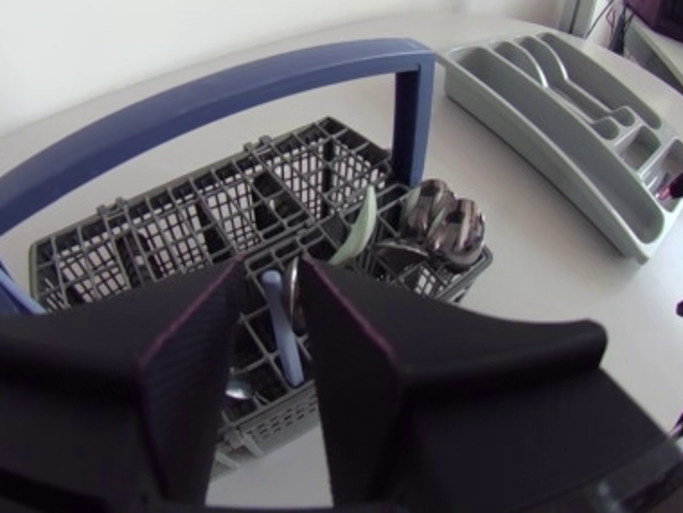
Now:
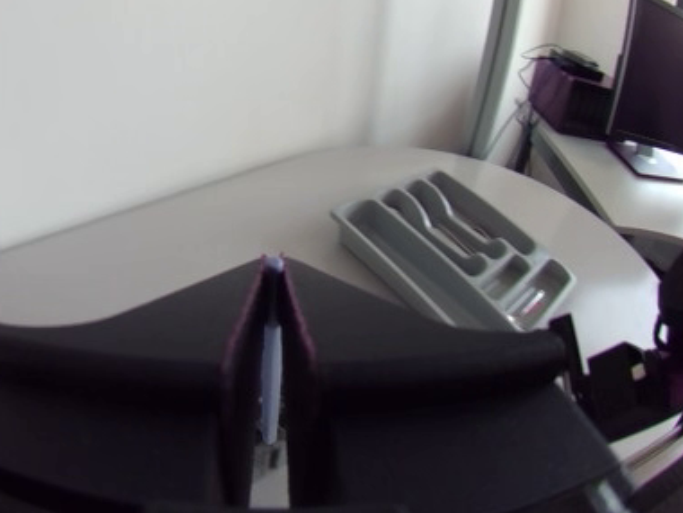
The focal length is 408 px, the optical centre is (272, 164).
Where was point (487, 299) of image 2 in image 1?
[627, 168]
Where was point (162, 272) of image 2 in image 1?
[230, 124]
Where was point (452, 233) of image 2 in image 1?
[570, 98]
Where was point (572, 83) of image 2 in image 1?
out of view
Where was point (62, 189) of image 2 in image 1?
[110, 42]
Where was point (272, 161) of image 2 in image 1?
[358, 19]
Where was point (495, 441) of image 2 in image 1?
on the gripper
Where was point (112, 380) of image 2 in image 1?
on the gripper
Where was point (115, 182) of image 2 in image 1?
[175, 33]
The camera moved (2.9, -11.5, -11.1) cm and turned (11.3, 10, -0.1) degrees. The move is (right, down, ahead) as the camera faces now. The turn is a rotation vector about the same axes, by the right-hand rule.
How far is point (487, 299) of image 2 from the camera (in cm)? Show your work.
Same point in image 1: (627, 168)
Lens distortion: too large to triangulate
Depth ≈ 49.0 cm
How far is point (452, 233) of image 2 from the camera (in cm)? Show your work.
Same point in image 1: (570, 98)
Lens distortion: too large to triangulate
Depth ≈ 66.9 cm
